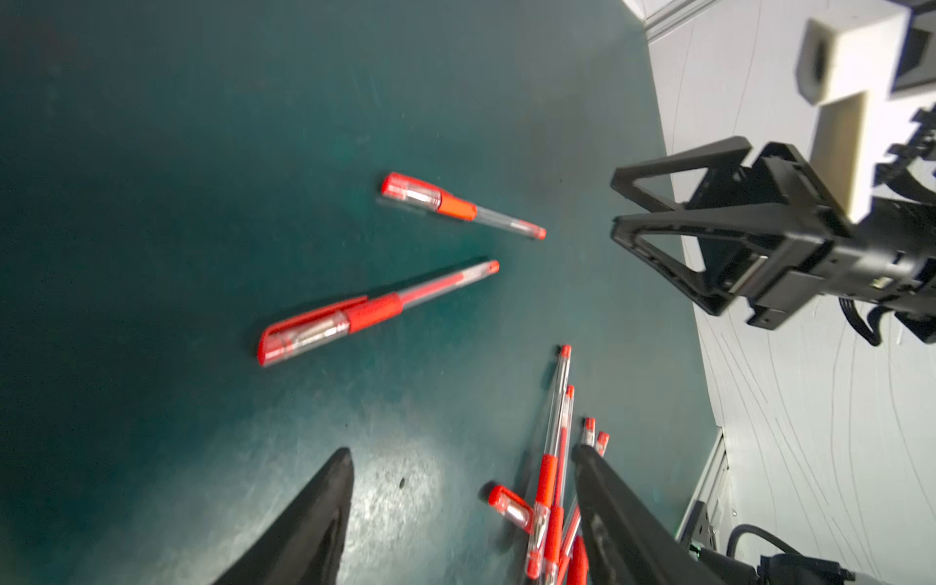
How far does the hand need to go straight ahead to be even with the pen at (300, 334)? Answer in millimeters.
About 51 mm.
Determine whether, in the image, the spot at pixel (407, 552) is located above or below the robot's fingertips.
Below.
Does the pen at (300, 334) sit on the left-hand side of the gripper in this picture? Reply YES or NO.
YES
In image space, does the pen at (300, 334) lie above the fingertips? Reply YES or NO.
YES.
